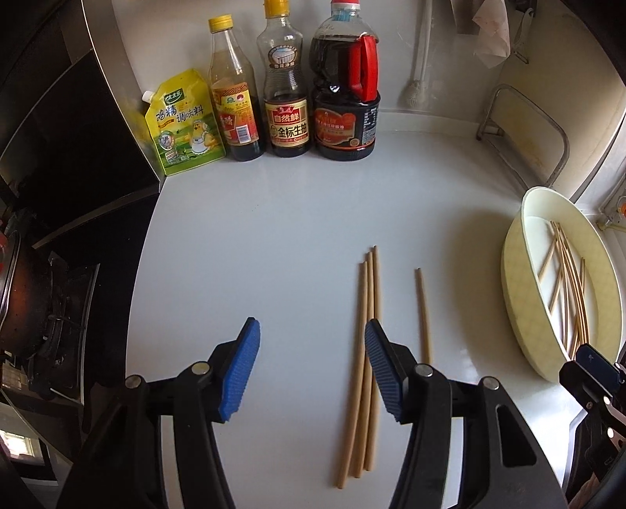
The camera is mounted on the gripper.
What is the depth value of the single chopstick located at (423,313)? approximately 22.7 cm
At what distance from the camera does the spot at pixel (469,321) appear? approximately 21.8 cm
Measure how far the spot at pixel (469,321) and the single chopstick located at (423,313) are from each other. approximately 6.0 cm
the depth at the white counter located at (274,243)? approximately 28.0 cm
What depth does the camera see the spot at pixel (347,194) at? approximately 31.3 cm
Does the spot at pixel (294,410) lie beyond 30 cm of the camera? nope
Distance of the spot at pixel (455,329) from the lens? approximately 21.6 cm
